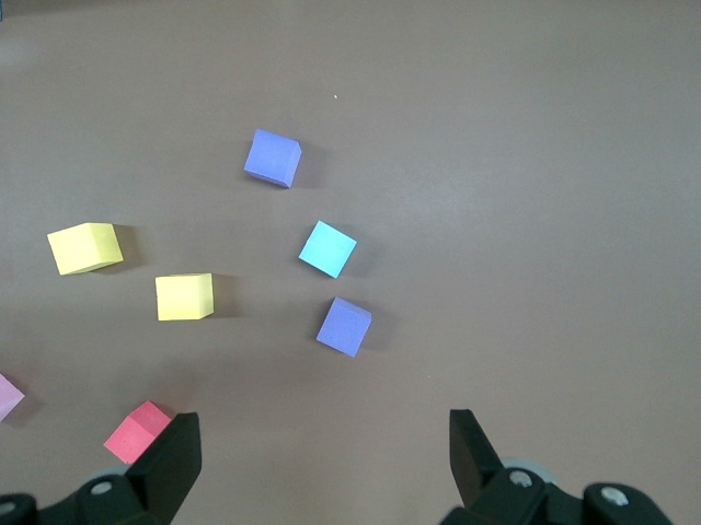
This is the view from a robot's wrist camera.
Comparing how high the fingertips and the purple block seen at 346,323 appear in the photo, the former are lower.
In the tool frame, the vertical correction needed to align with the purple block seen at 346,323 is 2.9 inches down.
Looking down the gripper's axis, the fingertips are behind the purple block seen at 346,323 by 16.8 inches.
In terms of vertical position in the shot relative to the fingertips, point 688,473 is further down.
